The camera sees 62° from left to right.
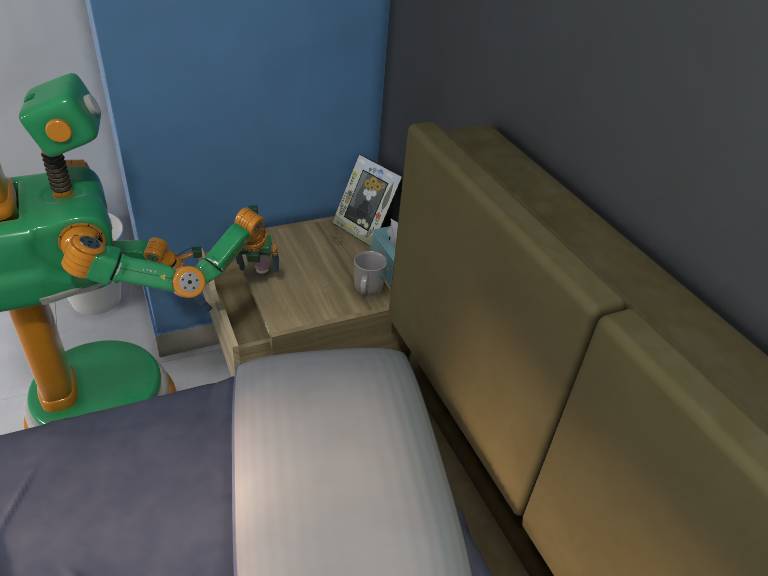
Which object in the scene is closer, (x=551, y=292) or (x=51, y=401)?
(x=551, y=292)

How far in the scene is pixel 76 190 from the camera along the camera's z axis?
4.845 ft

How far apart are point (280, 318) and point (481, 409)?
25.02 inches

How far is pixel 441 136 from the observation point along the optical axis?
1.309 m

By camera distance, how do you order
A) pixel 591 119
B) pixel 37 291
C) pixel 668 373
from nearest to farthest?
pixel 668 373 → pixel 591 119 → pixel 37 291

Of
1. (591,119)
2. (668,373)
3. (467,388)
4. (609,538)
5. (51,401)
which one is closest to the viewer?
(668,373)

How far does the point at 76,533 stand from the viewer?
3.920 feet

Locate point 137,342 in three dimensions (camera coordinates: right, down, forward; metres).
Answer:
(-0.855, 0.189, 2.232)

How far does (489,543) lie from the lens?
1.450 m

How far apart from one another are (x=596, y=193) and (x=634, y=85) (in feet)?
0.665

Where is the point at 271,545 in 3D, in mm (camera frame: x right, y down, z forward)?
(-191, 436, 1090)

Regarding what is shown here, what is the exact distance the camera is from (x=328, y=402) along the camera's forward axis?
131.9 cm

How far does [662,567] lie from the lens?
2.924 feet

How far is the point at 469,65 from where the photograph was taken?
1.459 m

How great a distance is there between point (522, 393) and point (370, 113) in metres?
1.116

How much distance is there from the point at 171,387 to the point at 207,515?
0.781 metres

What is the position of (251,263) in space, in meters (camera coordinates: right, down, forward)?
(-0.384, -0.071, 1.866)

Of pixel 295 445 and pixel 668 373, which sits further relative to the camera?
pixel 295 445

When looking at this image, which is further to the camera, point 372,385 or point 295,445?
point 372,385

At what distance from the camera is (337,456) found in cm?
121.7

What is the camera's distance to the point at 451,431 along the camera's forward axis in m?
1.624

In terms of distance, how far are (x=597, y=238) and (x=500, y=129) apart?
1.396ft

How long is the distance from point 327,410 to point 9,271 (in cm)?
74.9
